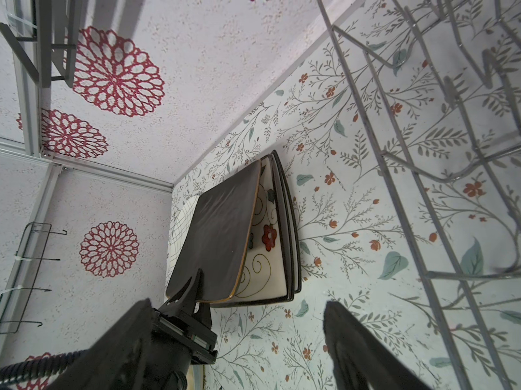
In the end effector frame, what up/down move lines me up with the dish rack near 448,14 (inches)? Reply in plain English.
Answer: 5.6 inches up in the tool frame.
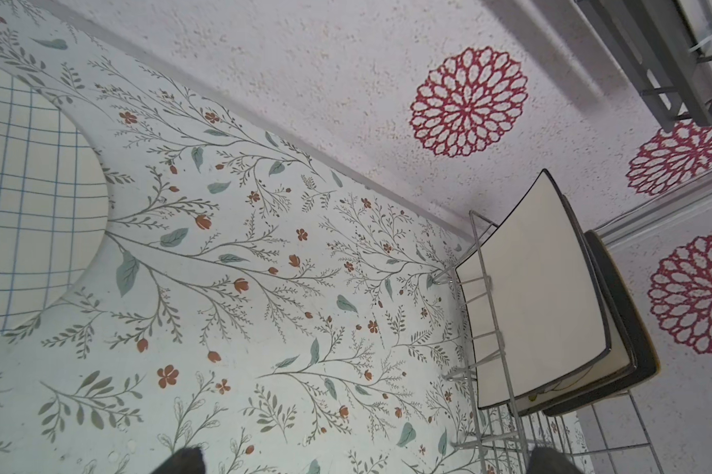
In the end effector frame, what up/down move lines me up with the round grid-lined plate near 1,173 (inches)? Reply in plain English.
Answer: 1.1 inches up in the tool frame.
